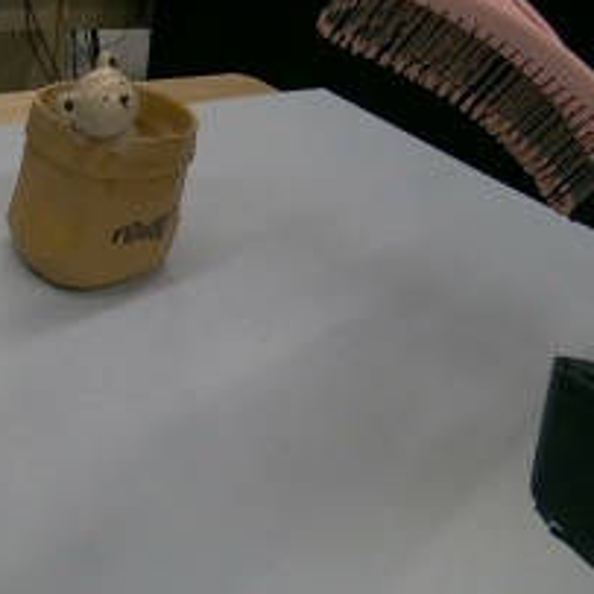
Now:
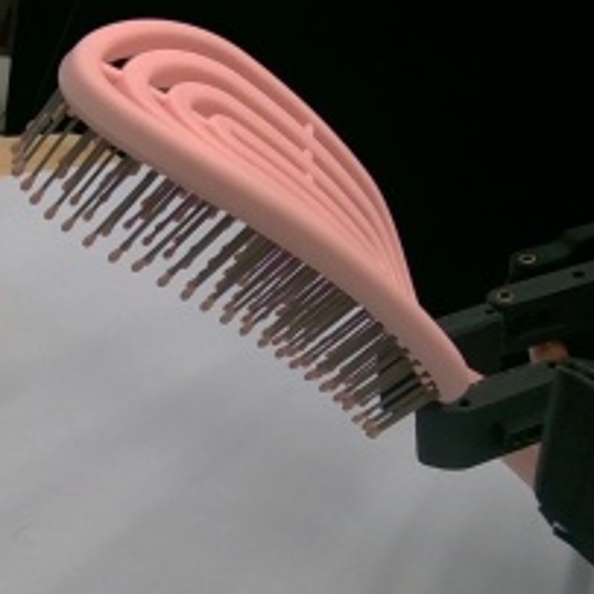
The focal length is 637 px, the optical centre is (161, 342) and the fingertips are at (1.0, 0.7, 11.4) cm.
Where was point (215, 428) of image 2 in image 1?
[415, 273]
